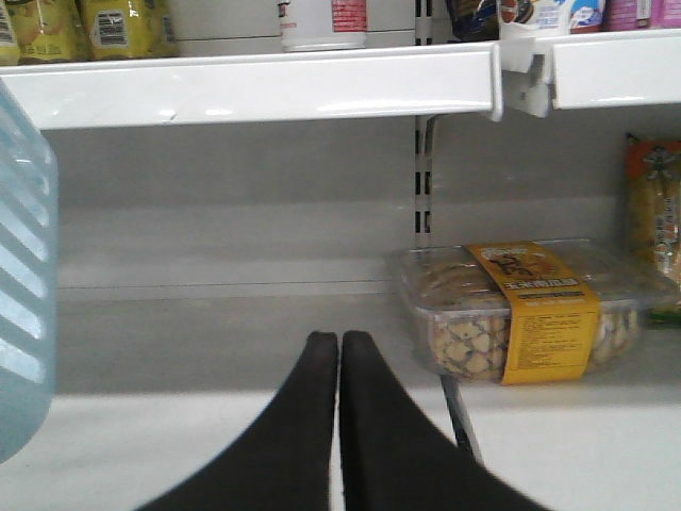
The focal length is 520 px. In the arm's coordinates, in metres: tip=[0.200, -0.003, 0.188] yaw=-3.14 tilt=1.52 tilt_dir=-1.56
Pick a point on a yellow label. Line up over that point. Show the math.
Yellow label: at (520, 314)
Spot straight below the gripper: below the image
Error right in the image ~ 0.142 m
Error up in the image ~ 0.273 m
Image right, in the arm's axes = (cos(yaw), sin(yaw)) = (cos(-3.14), sin(-3.14)) = (-1.000, -0.002)
Image up, in the arm's axes = (-sin(yaw), cos(yaw)) = (0.002, -1.000)
Move = error right * image right + error up * image up = 0.142 * (-1.000, -0.002) + 0.273 * (0.002, -1.000) = (-0.141, -0.273) m
Goal = tip + move = (0.200, -0.003) + (-0.141, -0.273) = (0.059, -0.276) m
Distance to move = sqrt((-0.141)**2 + (-0.273)**2) = 0.307 m
Already lined up (within 0.02 m)? 0.307 >= 0.02, so no
